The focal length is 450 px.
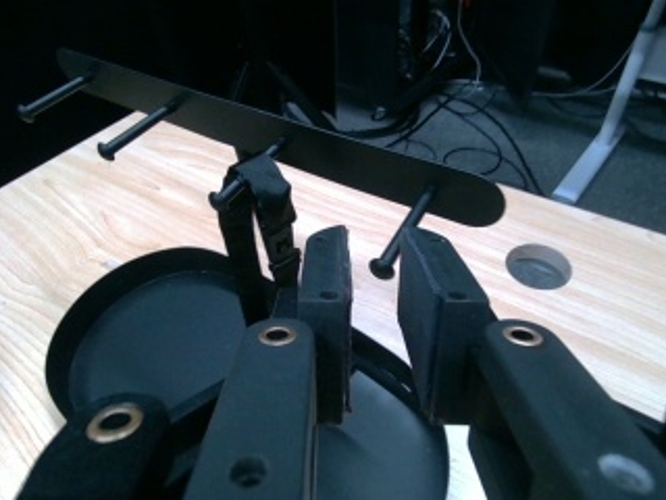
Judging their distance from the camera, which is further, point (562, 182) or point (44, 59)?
point (562, 182)

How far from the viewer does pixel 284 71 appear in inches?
57.81

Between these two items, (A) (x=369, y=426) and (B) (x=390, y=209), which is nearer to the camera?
(A) (x=369, y=426)

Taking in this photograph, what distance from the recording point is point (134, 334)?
0.35 meters

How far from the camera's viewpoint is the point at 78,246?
431 millimetres

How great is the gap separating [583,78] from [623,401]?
1.83 m

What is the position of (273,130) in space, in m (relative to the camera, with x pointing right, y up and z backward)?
(-0.024, 0.049, -0.184)

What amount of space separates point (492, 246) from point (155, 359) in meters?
0.28

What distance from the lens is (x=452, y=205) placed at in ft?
0.53

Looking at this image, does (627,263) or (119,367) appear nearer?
(119,367)

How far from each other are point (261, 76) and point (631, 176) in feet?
4.00

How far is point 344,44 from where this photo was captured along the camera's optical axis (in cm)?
160.4

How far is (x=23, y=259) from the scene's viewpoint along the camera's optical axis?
42.9 centimetres

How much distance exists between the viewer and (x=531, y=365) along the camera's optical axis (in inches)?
2.50

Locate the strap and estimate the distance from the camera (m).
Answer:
(261, 209), 0.175 m

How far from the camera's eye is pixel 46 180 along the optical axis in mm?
520

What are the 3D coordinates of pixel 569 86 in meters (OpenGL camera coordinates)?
(0.934, 0.646, -1.771)

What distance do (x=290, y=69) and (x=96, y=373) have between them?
4.457ft
